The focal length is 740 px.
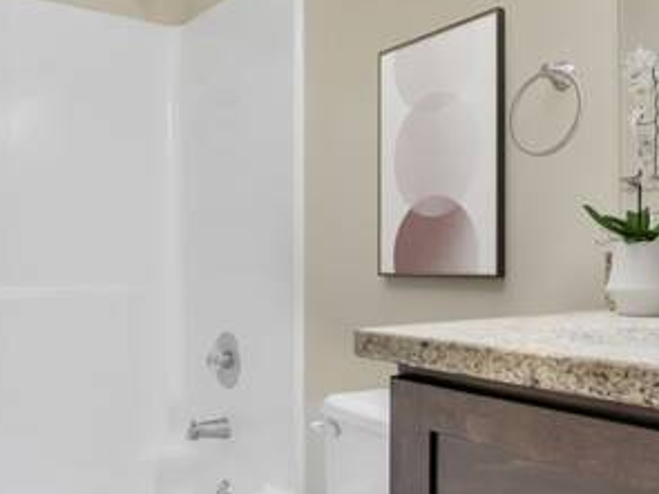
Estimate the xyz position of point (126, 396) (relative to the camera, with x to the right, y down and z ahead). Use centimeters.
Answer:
(-67, 50, 246)

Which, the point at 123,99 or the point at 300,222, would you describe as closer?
the point at 300,222

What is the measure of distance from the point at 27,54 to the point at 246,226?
0.88 m

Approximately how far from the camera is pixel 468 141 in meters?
1.53

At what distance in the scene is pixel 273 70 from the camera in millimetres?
2137

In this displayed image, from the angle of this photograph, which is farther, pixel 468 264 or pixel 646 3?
pixel 468 264

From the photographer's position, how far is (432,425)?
30.4 inches

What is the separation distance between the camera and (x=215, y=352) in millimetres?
2346

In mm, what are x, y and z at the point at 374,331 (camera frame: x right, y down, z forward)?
(52, 99, 857)

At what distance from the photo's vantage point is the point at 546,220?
54.4 inches

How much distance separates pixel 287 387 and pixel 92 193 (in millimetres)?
976

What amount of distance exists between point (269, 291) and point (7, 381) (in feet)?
2.78

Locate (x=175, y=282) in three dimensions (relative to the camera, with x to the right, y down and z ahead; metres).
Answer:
(-0.54, 0.13, 2.61)

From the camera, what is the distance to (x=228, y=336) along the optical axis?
2314 millimetres

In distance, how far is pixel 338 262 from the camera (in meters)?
1.92

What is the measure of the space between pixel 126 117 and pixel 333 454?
1531 mm

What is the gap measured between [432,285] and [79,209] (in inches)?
52.8

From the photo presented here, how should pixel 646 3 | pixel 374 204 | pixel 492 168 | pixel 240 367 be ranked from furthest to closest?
pixel 240 367, pixel 374 204, pixel 492 168, pixel 646 3

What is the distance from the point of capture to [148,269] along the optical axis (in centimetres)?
257

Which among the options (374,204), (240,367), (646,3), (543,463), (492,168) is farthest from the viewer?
(240,367)

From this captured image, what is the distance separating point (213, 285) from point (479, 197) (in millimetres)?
1182

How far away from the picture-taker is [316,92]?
1999 millimetres

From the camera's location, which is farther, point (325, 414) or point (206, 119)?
point (206, 119)
